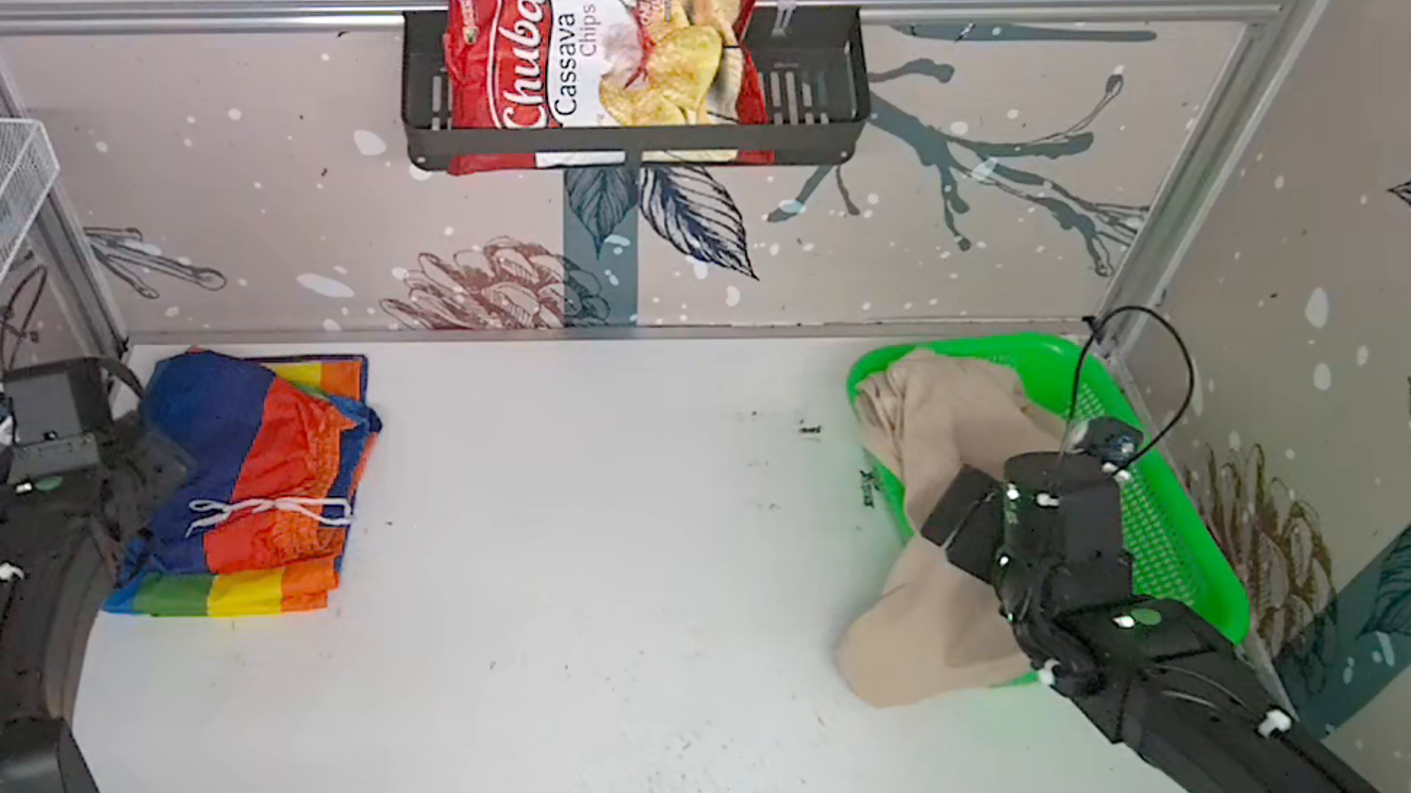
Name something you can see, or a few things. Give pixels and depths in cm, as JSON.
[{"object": "black wire basket", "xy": [818, 86], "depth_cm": 97.2}, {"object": "red cassava chips bag", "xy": [531, 44], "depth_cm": 91.0}]
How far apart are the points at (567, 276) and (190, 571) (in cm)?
54.0
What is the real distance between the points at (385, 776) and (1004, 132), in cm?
88.9
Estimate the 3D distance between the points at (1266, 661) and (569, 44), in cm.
88.0
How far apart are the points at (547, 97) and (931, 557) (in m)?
0.49
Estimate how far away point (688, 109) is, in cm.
91.0
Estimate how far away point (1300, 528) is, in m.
0.97
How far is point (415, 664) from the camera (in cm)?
96.8
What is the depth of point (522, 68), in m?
0.91
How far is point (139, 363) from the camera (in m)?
1.24
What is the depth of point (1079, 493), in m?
0.64
